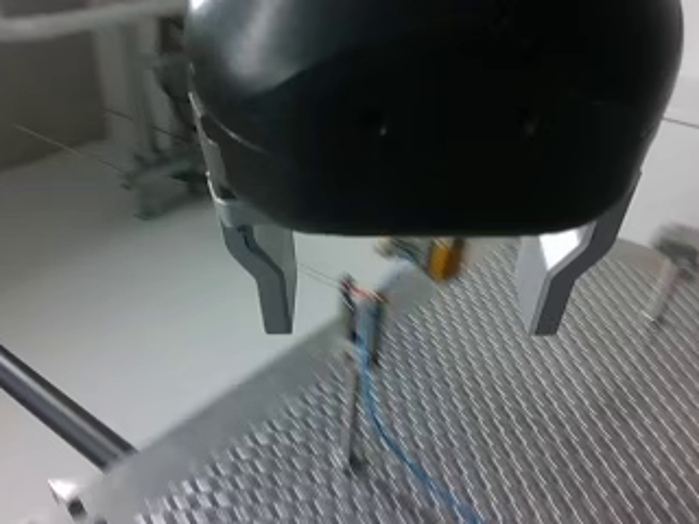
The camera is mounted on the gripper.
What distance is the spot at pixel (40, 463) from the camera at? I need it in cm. 137
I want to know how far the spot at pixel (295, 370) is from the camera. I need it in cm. 60
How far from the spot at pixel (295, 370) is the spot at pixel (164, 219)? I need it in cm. 173
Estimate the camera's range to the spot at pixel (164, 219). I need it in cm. 221
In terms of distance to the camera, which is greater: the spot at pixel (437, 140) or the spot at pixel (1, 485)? spot at pixel (1, 485)
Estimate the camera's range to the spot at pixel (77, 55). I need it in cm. 246
